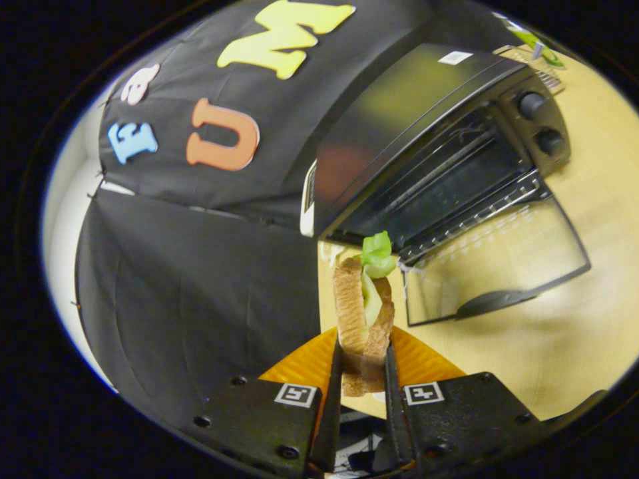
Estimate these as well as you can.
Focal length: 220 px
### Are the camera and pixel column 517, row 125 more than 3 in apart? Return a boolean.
True

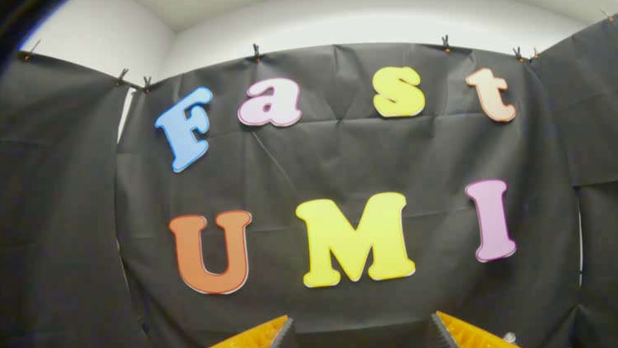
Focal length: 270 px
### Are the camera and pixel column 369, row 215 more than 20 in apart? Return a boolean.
True

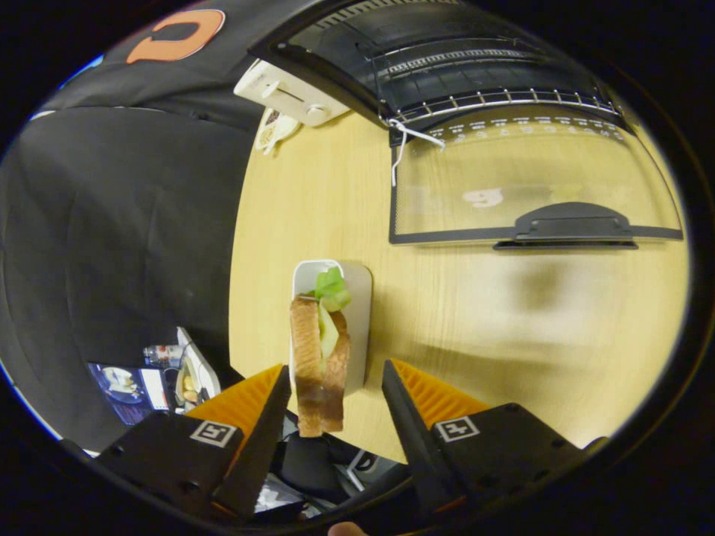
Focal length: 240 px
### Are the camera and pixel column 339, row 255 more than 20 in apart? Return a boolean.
False

